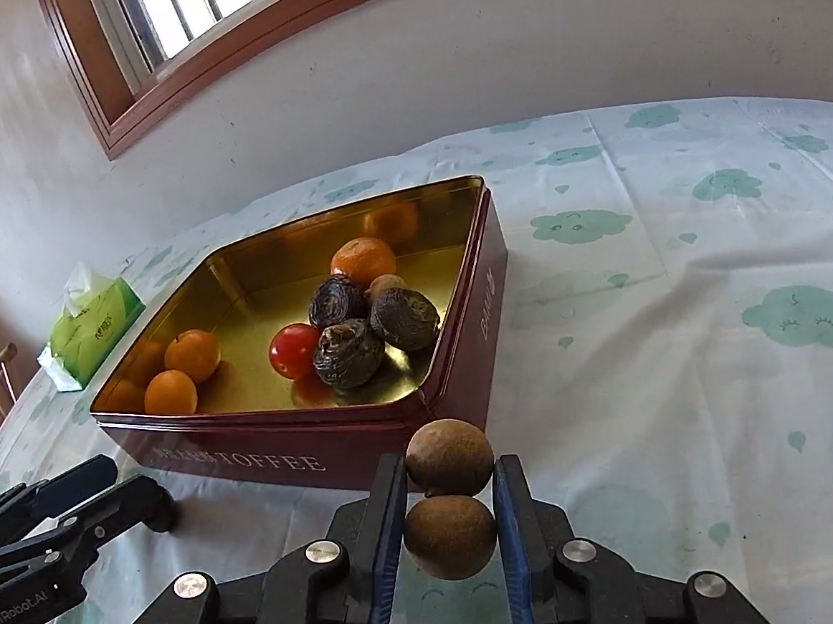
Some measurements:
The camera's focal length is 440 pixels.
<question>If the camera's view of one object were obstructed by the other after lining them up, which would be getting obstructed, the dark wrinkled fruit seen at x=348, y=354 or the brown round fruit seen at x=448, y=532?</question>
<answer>the dark wrinkled fruit</answer>
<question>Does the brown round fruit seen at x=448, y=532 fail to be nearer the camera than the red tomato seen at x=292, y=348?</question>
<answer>no</answer>
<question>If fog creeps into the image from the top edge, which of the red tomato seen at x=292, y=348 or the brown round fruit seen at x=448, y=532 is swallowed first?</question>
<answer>the red tomato</answer>
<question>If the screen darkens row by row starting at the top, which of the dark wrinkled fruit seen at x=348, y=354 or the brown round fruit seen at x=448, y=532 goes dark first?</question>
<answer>the dark wrinkled fruit</answer>
